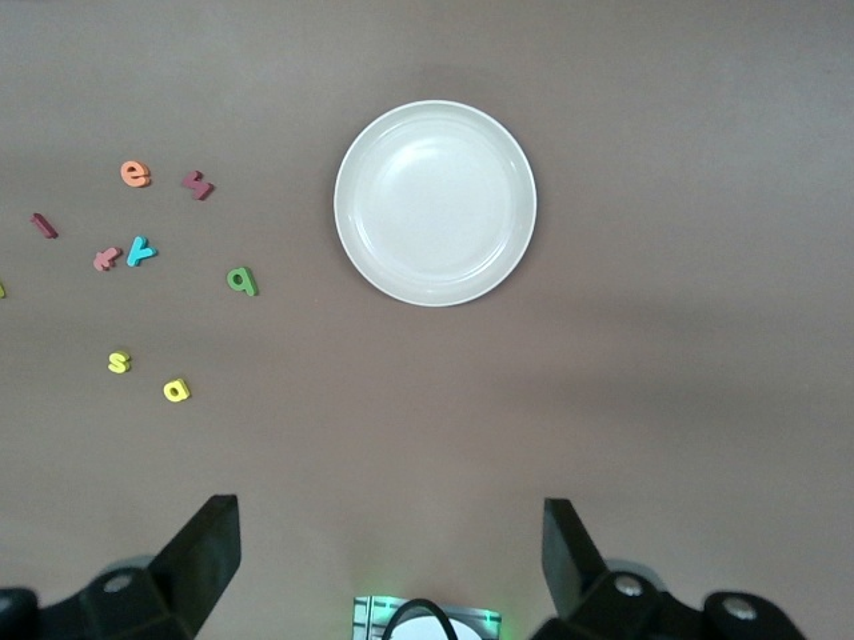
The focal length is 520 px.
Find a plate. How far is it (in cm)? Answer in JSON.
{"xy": [434, 186], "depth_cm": 52.0}
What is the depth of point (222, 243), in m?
0.56
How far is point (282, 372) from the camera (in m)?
0.60
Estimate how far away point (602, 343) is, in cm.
56.1
